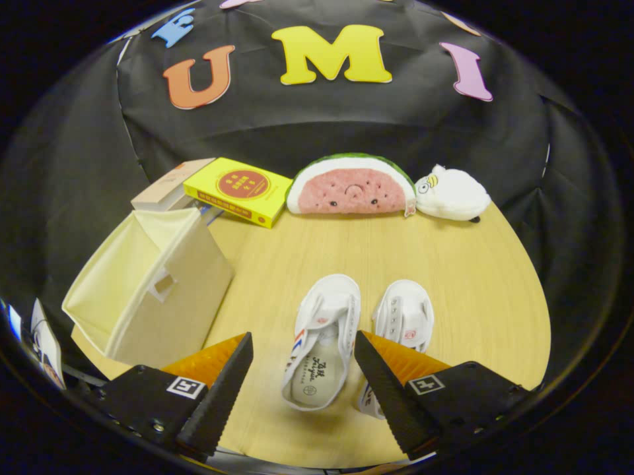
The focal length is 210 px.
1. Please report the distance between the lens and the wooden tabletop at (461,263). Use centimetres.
36.6 cm or so.
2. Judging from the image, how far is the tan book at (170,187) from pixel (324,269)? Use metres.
Roughly 0.487 m in a straight line.
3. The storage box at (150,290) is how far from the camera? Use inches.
The camera is 6.6 in from the storage box at (150,290).
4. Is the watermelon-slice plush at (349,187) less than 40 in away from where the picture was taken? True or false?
true
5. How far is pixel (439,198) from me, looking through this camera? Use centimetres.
Approximately 42.2 cm.
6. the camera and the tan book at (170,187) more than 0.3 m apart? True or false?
true
